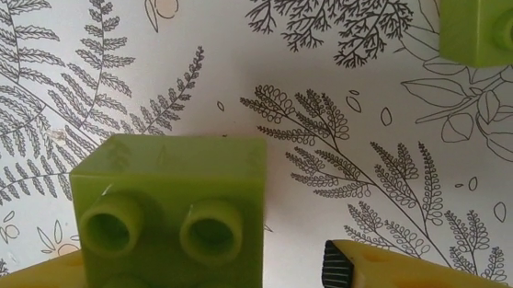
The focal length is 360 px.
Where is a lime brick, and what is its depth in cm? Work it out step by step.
Position in the image: (168, 204)
Edge pixels: (80, 238), (263, 238)
Apparent span = 263 - 80 = 183 px
Actual span ≈ 3.2 cm
Distance from the camera = focal length * actual span / apparent span = 360 * 3.2 / 183 = 6.3 cm
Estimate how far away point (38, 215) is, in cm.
13.3
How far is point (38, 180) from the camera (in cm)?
12.8
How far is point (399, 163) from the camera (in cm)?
10.9
